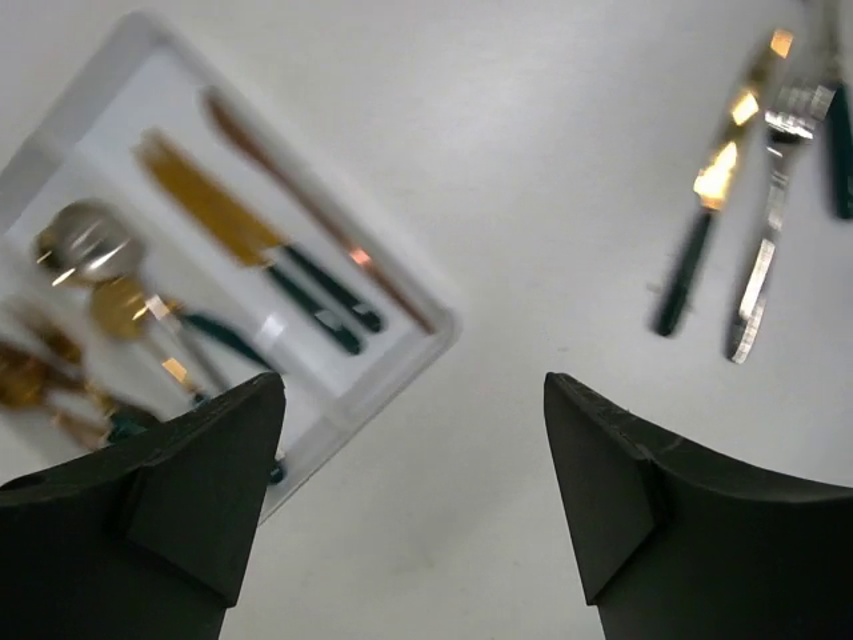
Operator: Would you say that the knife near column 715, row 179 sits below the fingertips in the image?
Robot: No.
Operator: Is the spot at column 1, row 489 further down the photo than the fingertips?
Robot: Yes.
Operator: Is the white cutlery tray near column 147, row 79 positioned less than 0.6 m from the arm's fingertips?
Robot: Yes.
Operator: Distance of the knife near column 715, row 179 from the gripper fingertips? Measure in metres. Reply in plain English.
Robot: Roughly 0.280 m.
